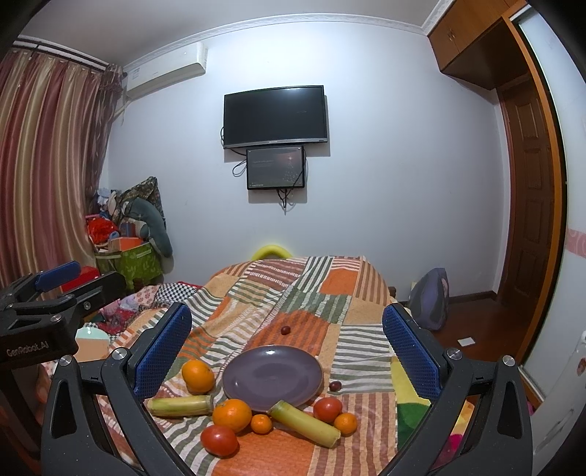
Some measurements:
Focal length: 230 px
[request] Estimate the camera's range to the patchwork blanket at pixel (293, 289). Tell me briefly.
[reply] The patchwork blanket at pixel (293, 289) is at a depth of 0.75 metres.
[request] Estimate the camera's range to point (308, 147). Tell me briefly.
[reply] Point (308, 147) is at a depth of 1.47 metres.
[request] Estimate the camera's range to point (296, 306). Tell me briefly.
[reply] Point (296, 306) is at a depth of 0.68 metres.
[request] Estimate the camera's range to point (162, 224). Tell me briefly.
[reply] Point (162, 224) is at a depth of 1.63 metres.
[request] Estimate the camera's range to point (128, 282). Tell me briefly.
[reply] Point (128, 282) is at a depth of 1.32 metres.
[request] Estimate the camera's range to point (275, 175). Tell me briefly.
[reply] Point (275, 175) is at a depth of 1.46 metres.
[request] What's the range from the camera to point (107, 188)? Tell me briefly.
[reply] In camera coordinates, point (107, 188) has a depth of 1.71 metres.
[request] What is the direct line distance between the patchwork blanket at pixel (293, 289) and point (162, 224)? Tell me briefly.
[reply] Point (162, 224) lies at a distance from the patchwork blanket at pixel (293, 289) of about 1.39 metres.
